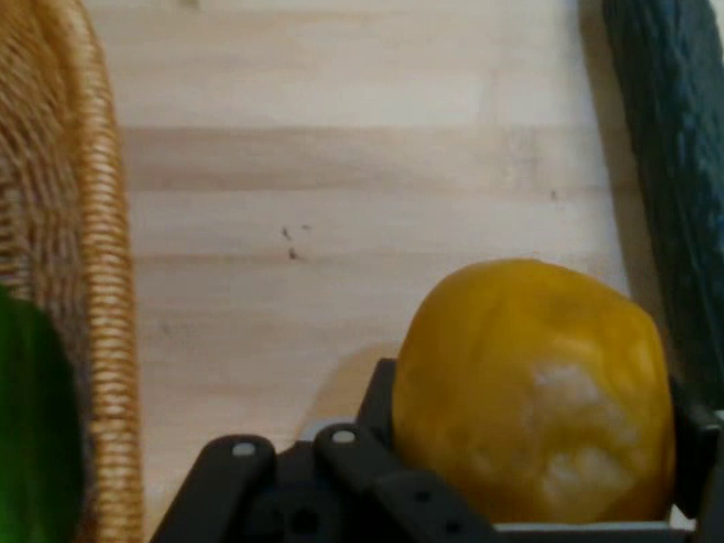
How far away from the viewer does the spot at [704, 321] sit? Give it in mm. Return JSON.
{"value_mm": 262}
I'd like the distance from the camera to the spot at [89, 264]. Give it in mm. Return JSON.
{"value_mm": 206}
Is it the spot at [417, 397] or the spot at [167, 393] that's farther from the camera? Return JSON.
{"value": "spot at [167, 393]"}
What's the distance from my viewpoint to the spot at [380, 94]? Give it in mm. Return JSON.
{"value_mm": 304}
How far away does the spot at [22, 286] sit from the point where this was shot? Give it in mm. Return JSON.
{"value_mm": 269}
